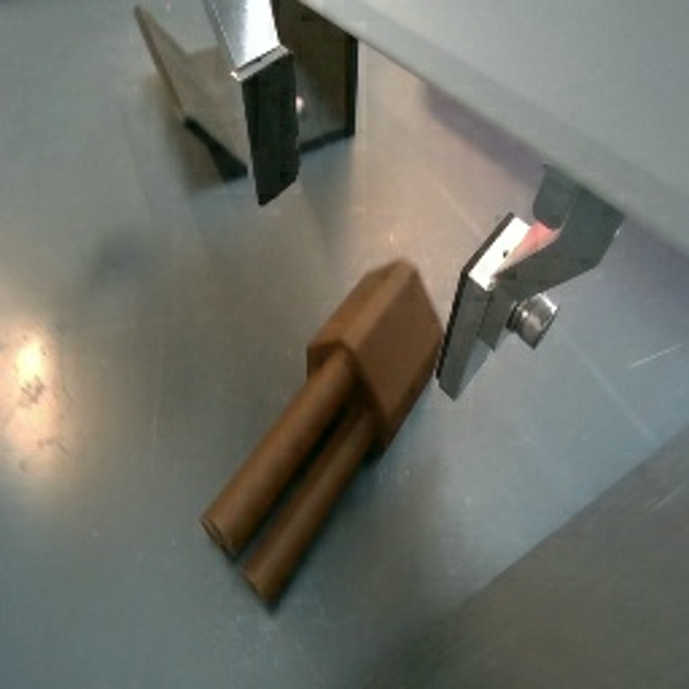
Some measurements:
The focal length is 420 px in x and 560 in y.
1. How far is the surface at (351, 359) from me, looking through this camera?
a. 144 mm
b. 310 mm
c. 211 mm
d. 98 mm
a
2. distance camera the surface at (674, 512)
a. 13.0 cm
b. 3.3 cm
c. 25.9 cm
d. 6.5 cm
a
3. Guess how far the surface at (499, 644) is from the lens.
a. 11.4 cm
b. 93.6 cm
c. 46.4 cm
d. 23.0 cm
a
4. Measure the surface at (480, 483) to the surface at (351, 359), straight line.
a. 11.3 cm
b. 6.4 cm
b
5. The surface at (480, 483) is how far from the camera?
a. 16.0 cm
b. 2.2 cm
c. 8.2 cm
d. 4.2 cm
a
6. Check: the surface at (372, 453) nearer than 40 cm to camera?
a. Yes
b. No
a
